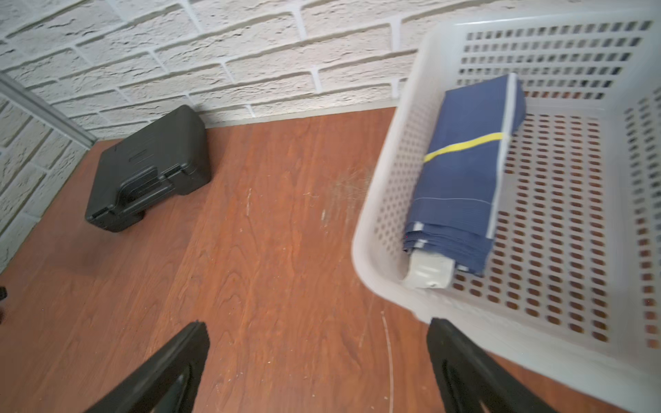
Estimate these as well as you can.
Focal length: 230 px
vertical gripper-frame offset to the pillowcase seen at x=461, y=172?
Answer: 0.4cm up.
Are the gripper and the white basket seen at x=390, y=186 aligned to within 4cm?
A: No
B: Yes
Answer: A
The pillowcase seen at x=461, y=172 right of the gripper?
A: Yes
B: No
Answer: A
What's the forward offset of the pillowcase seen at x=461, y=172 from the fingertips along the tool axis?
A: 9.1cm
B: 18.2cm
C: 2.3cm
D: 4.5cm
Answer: B
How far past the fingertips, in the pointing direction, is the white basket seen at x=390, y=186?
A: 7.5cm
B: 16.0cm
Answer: B
